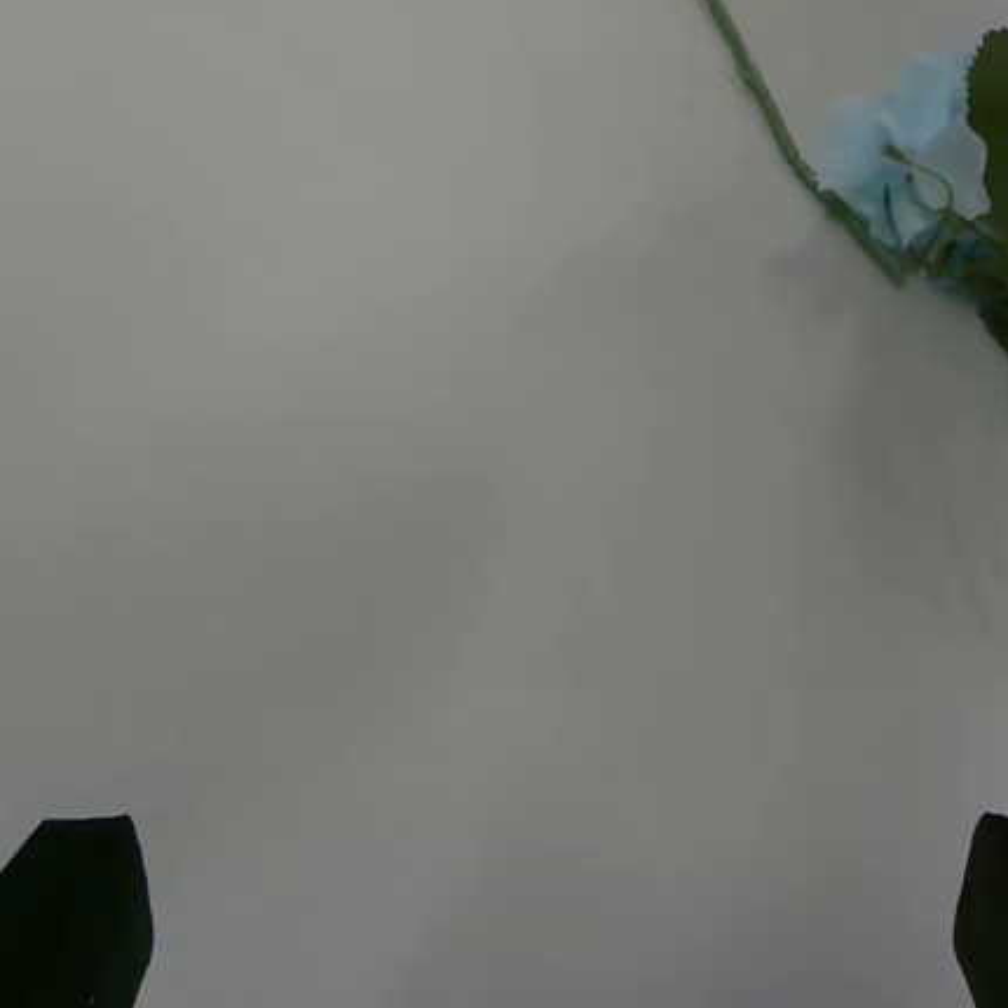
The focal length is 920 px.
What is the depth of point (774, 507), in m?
0.291
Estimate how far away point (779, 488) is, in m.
0.295
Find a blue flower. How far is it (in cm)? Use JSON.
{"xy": [927, 116], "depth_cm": 32.2}
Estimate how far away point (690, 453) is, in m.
0.291
